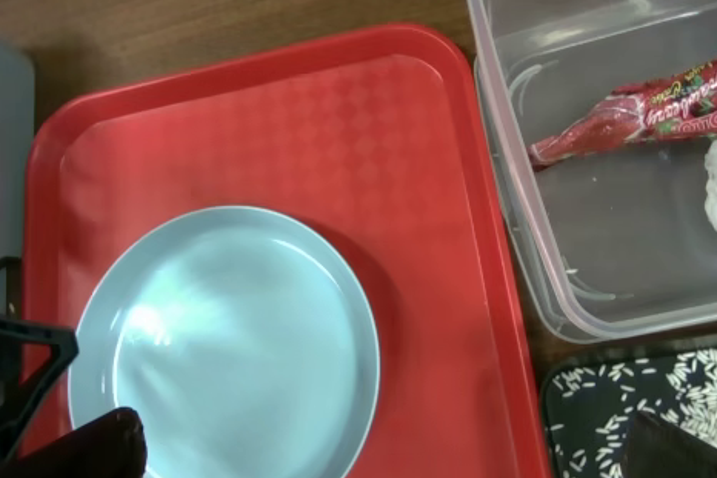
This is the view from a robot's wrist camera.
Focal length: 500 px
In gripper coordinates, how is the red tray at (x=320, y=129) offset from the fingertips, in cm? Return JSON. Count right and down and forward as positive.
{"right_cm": -4.1, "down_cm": -1.0, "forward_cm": 24.6}
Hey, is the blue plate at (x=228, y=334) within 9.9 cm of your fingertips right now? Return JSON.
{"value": false}
